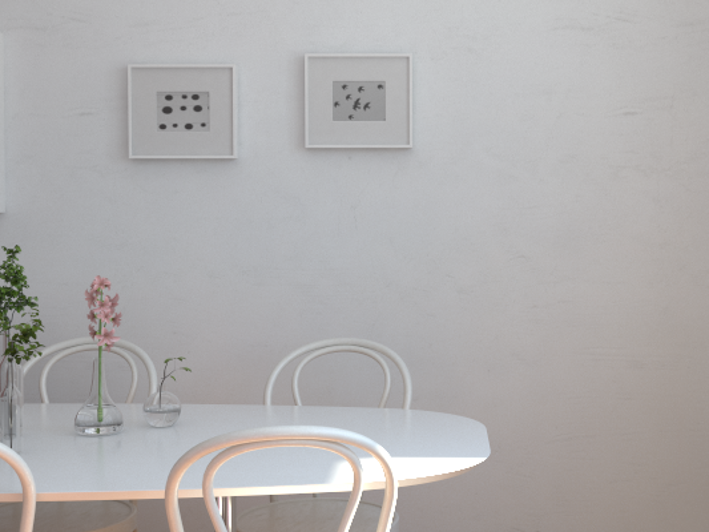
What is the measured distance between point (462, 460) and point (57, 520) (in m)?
1.14

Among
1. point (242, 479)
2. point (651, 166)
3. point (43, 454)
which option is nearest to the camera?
point (242, 479)

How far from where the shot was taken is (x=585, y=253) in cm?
344

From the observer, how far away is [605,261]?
3.43m

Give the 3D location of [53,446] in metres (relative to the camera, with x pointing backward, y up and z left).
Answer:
(-2.55, -0.38, 0.63)

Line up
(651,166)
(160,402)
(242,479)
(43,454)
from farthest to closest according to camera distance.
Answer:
(651,166) → (160,402) → (43,454) → (242,479)

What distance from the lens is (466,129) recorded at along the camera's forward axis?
11.3 ft

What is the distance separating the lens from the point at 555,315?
11.3 ft

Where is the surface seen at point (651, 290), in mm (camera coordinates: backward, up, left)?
(-3428, -73, -875)

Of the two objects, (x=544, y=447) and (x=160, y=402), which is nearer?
(x=160, y=402)

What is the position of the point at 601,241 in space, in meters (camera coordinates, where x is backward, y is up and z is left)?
(-3.43, 0.07, -0.73)

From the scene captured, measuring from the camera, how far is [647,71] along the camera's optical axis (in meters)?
3.40

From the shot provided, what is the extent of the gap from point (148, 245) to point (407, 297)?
2.55ft

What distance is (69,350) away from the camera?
3255mm

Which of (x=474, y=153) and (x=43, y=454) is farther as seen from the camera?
(x=474, y=153)

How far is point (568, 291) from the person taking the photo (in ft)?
11.3

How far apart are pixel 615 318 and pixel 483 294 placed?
396 millimetres

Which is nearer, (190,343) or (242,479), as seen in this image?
(242,479)

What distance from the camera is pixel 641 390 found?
3448 mm

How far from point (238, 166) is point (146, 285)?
0.44 m

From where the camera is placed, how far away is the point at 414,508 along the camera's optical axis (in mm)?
3517

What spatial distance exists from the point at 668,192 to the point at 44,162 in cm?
184

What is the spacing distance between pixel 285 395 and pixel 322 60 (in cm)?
99
